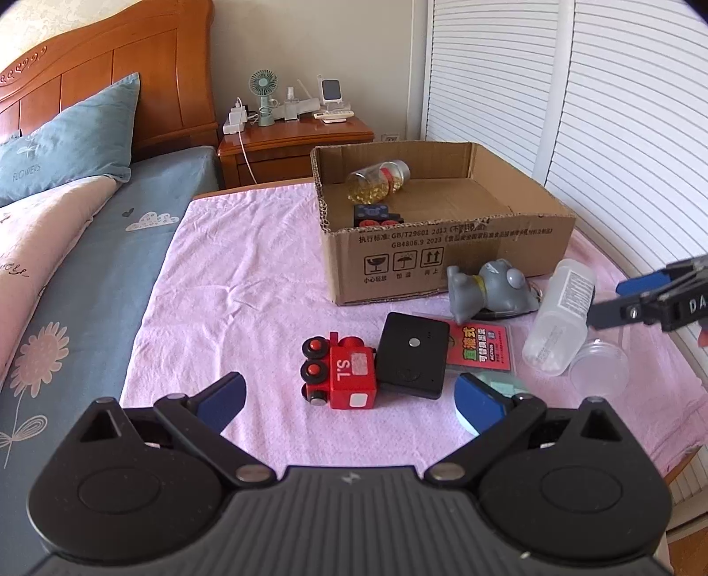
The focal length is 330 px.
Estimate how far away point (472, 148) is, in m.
0.448
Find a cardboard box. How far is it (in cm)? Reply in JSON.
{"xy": [468, 208], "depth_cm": 39.1}
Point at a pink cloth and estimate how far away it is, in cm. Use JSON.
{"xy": [239, 293], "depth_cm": 30.7}
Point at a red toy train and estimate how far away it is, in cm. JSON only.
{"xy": [337, 372], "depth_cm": 21.0}
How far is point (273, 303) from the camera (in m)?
0.297
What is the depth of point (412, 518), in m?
0.047
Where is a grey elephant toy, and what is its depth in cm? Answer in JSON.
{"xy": [500, 289], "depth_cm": 24.0}
